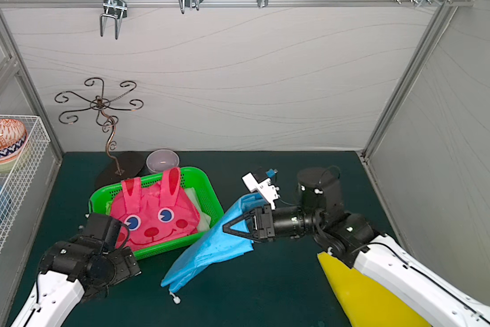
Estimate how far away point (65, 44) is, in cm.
93.3
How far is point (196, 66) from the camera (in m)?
0.992
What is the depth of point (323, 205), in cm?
55.1
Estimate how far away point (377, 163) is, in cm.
123.4
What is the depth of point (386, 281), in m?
0.499
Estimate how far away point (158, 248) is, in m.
0.869
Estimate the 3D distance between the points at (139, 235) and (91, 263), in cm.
40.7
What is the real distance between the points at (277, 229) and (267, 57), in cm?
59.9
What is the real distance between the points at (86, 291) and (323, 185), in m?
0.430
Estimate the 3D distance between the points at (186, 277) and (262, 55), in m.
0.691
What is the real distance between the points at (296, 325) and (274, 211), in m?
0.392
